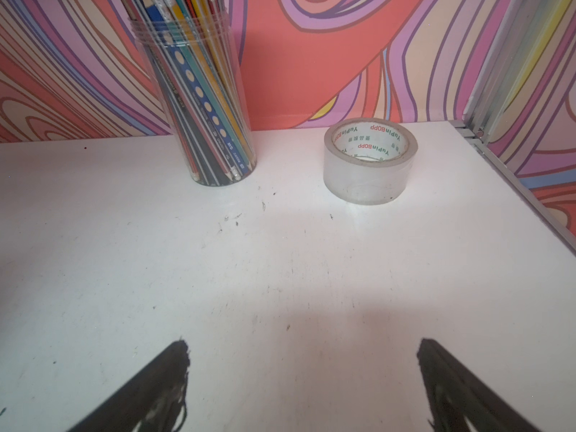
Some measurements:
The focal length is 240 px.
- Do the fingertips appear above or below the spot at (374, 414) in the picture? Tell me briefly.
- The fingertips appear above the spot at (374, 414) in the picture.
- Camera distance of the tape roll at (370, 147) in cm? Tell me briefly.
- It's about 30.9 centimeters away.
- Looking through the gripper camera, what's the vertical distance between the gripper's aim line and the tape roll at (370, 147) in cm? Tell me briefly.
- Approximately 2.2 centimeters up.
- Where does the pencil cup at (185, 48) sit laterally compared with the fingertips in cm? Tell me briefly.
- That's 10.1 centimeters left.
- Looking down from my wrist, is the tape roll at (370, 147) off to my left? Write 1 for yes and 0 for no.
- 0
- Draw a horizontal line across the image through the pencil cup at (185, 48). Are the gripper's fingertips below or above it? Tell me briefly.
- The gripper's fingertips appear below the pencil cup at (185, 48) in the image.
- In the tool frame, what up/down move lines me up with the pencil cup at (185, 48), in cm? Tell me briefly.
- It's 11.4 centimeters up.
